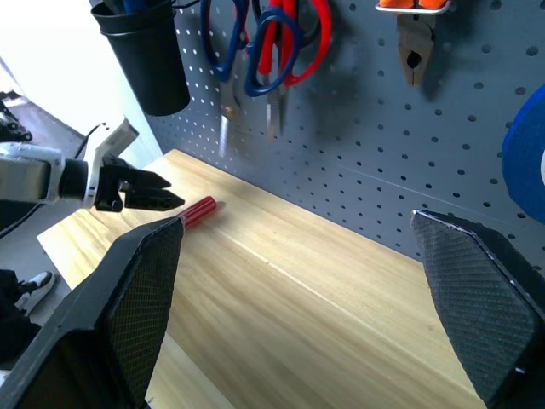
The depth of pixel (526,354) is 6.0 centimeters.
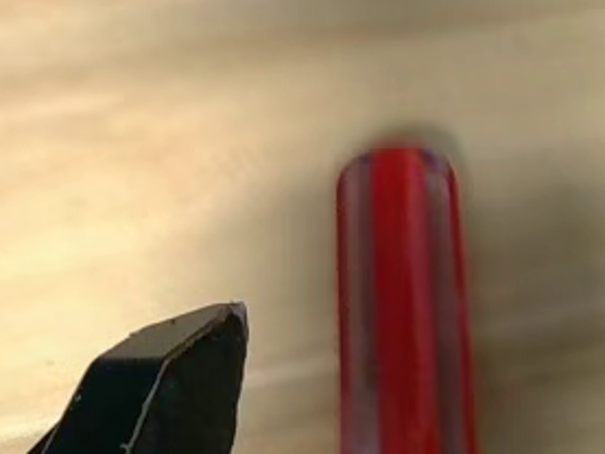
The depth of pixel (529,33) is 18.7 centimeters.
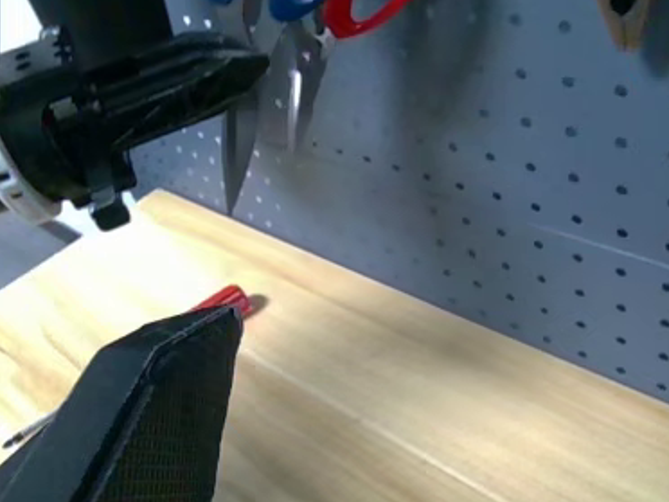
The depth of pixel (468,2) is 32.0 centimeters.
